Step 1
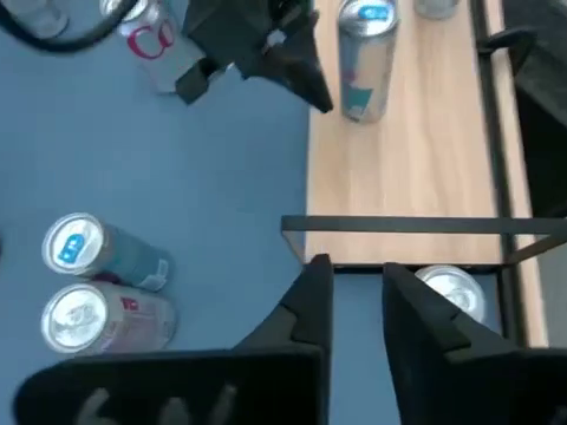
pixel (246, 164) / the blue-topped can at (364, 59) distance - 0.205 meters
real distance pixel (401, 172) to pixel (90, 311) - 0.317 meters
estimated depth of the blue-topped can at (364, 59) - 0.335 meters
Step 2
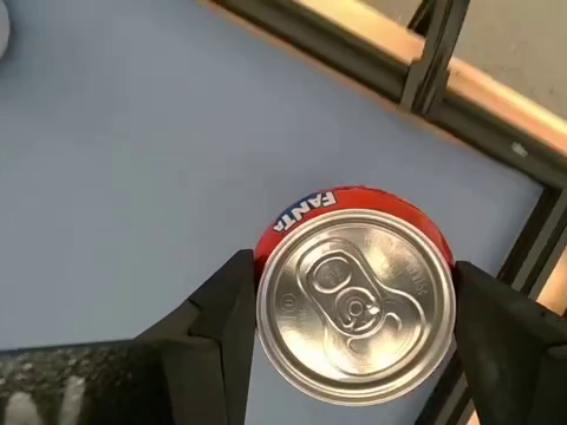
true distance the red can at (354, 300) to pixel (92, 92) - 0.207 meters
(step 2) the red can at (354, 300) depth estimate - 0.097 meters
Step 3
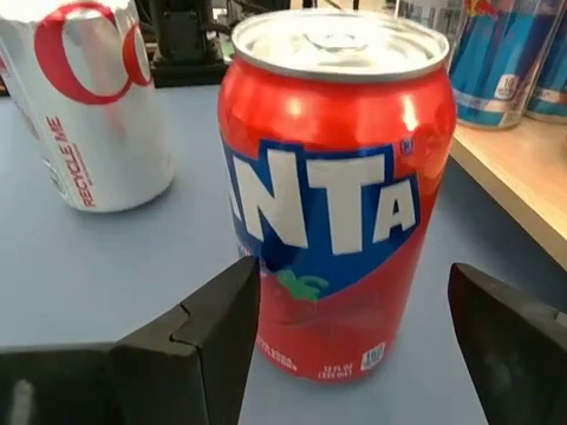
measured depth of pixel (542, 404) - 0.062 meters
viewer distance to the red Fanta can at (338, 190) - 0.091 meters
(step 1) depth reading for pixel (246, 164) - 0.485 meters
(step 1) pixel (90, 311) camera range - 0.328 meters
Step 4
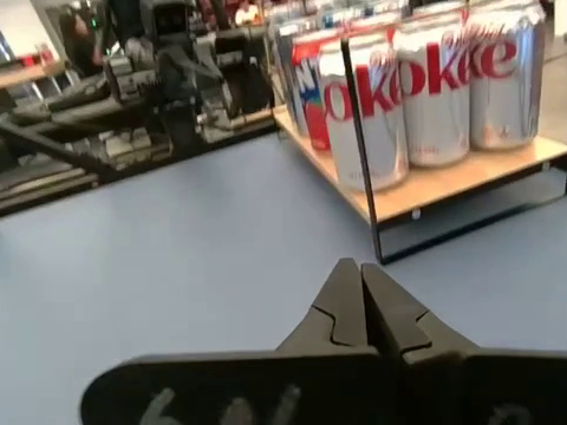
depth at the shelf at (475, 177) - 0.308 meters
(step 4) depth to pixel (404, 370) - 0.060 meters
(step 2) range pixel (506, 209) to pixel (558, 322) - 0.167 meters
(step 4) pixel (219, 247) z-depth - 0.400 meters
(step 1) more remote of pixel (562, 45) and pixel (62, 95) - pixel (562, 45)
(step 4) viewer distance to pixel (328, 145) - 0.416 meters
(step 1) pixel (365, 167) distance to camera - 0.410 meters
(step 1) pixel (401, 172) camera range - 0.401 meters
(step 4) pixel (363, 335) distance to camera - 0.064 meters
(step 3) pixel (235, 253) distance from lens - 0.206 meters
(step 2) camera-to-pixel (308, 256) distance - 0.096 meters
